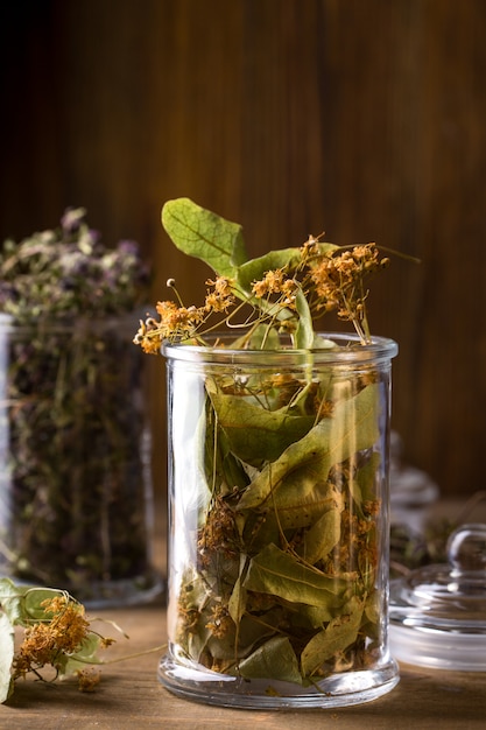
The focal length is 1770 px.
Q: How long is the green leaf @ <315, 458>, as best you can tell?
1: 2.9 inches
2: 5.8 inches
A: 1
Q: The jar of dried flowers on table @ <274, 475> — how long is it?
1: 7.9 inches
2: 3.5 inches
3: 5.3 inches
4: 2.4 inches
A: 1
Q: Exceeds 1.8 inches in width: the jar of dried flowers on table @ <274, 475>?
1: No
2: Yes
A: 2
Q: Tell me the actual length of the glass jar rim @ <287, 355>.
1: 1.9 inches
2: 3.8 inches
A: 2
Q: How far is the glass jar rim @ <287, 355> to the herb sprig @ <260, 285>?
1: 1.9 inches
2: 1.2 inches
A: 2
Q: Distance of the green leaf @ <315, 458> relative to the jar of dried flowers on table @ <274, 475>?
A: 0.8 inches
